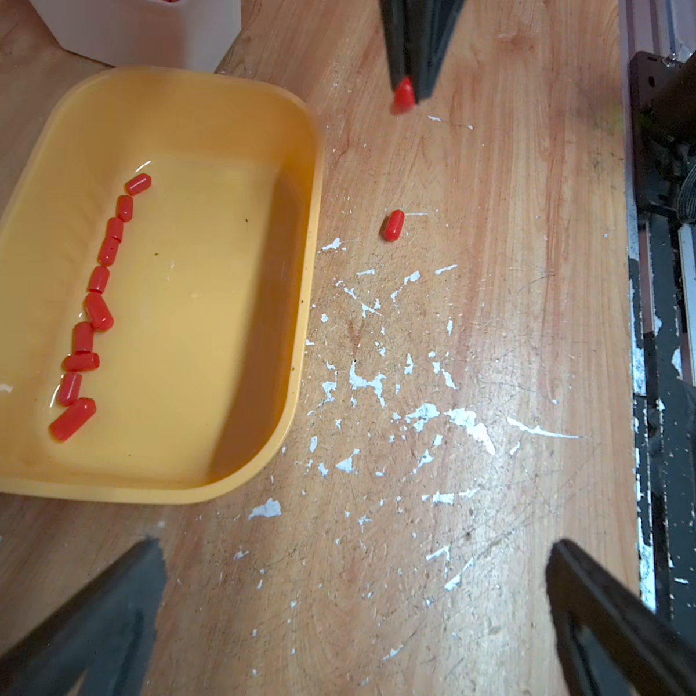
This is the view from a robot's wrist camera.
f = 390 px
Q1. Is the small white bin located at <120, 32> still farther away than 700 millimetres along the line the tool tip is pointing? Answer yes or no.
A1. No

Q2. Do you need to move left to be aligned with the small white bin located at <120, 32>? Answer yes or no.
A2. Yes

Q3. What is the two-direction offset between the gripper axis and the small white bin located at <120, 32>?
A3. 177 millimetres to the left, 150 millimetres up

